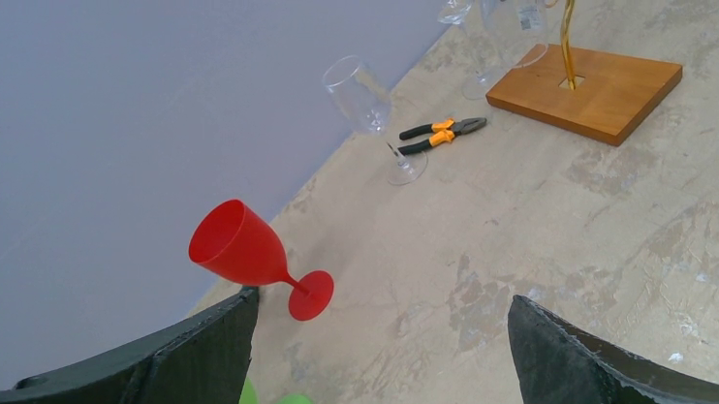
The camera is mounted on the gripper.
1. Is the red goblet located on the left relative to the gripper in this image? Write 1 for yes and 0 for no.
1
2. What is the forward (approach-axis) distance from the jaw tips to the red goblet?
7.8 inches.
